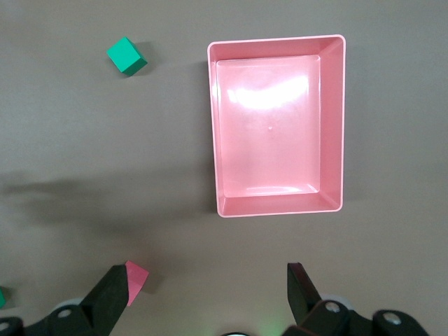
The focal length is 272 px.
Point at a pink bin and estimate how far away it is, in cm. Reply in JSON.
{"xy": [332, 126], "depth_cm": 53.5}
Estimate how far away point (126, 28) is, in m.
0.55
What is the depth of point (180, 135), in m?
0.59
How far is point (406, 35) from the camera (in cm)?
54.8
